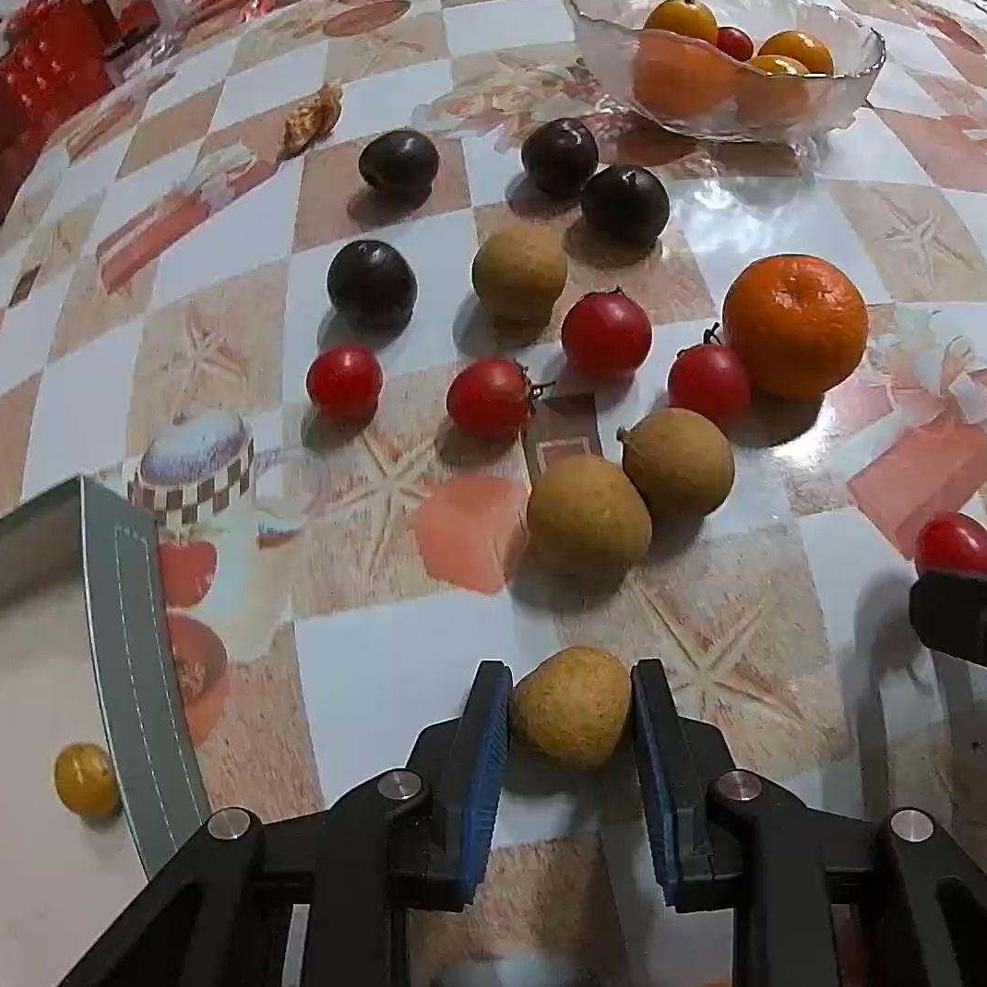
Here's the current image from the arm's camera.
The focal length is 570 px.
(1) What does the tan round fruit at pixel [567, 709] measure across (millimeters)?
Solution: 22 millimeters.
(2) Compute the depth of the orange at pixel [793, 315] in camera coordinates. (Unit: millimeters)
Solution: 122 millimeters.
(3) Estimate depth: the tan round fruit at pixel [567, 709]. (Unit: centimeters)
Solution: 10.4 centimeters.
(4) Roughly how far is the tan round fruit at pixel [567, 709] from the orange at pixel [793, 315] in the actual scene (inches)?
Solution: 4.0 inches.
